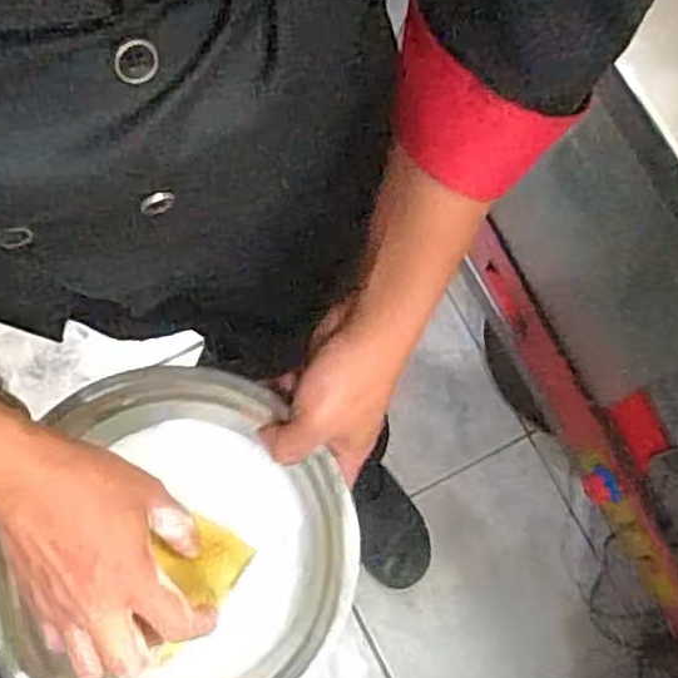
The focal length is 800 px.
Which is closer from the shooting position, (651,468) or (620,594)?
(651,468)

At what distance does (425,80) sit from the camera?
1.402ft

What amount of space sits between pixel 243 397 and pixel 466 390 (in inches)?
40.11

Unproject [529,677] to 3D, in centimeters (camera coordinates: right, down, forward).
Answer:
(31.6, 56.2, 130.8)

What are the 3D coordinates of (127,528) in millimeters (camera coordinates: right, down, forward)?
(-122, 109, 456)

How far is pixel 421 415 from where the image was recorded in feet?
5.050

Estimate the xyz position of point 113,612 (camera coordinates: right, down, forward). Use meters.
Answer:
(-0.124, 0.150, 0.435)

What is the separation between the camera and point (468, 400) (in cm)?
149.3

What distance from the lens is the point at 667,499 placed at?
969 mm

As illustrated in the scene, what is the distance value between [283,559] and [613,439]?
62.2cm

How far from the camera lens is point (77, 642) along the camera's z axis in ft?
1.454

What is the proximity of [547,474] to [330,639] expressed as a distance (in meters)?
0.972

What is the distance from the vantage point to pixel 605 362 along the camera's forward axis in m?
1.029

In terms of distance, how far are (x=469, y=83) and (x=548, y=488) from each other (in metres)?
1.074

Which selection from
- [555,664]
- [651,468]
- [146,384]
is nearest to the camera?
[146,384]

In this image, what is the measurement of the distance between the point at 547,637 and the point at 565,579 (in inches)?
3.95

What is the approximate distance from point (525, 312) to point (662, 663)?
55.9 cm

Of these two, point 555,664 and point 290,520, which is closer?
point 290,520

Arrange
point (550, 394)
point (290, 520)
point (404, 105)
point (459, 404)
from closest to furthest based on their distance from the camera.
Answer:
point (404, 105) → point (290, 520) → point (550, 394) → point (459, 404)

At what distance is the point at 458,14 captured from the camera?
0.403m

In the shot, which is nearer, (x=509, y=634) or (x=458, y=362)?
(x=509, y=634)

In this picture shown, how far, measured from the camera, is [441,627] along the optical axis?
4.588 ft

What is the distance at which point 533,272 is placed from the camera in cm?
111.4
